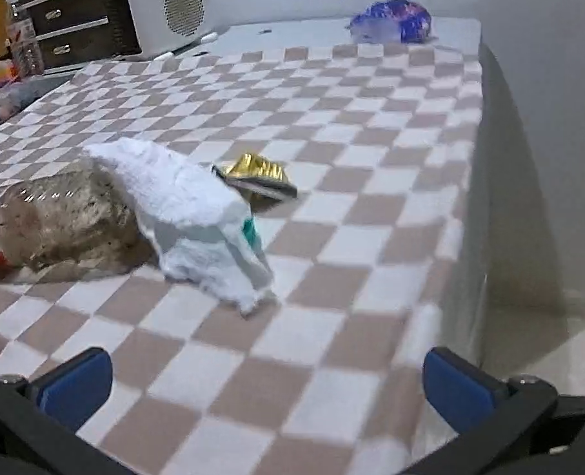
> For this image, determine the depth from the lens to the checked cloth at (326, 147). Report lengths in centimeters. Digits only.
43.7
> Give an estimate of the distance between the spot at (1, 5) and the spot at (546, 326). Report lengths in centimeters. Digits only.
183.5
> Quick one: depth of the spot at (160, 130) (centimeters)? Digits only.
55.1
